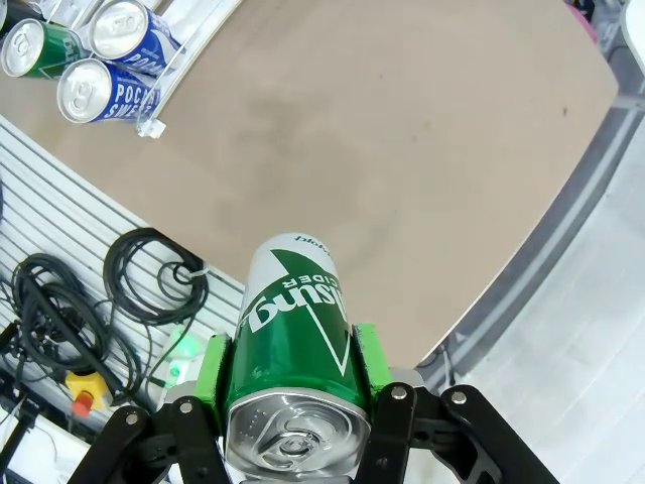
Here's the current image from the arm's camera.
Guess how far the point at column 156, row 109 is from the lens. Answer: 0.347 m
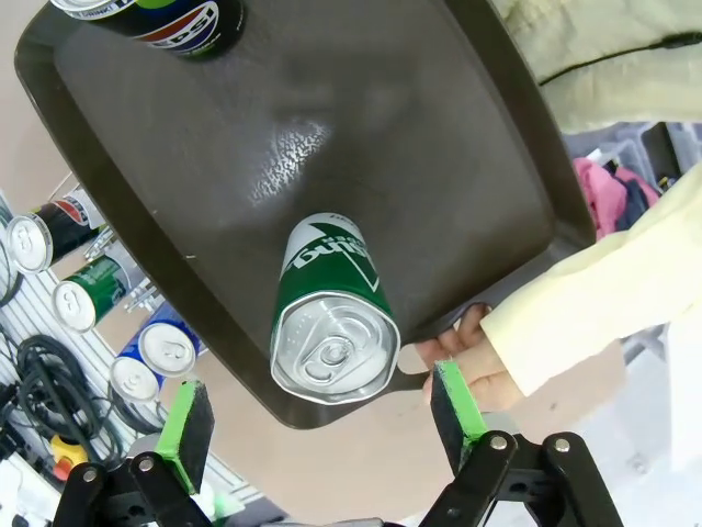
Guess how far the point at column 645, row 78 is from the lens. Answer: 0.315 m
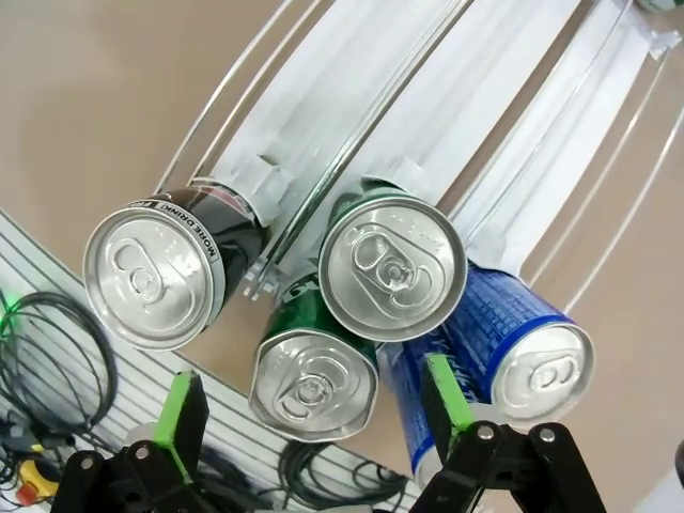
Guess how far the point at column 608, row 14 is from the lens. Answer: 0.216 m
